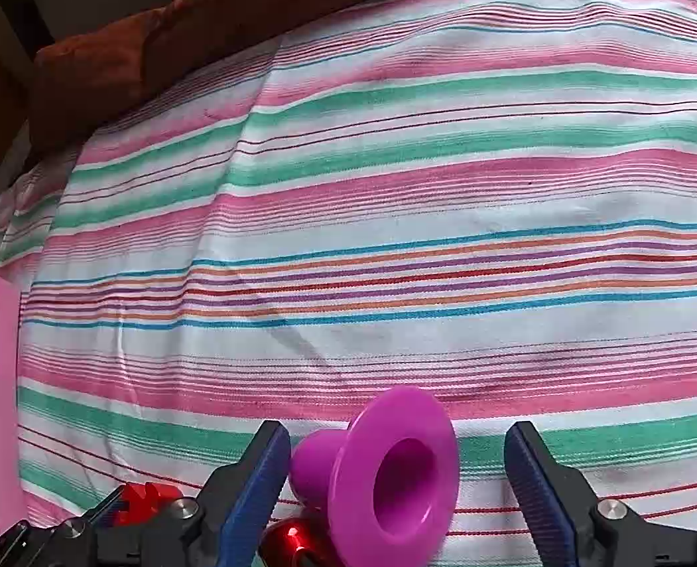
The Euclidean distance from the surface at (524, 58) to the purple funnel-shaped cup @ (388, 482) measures nine inches.
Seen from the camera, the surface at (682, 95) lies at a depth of six inches.
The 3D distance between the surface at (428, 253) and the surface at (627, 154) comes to four inches.
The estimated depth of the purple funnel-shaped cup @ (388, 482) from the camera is four inches.
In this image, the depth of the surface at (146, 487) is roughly six inches.
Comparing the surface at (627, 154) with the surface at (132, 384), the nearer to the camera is the surface at (627, 154).
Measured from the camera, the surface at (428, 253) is six inches away.
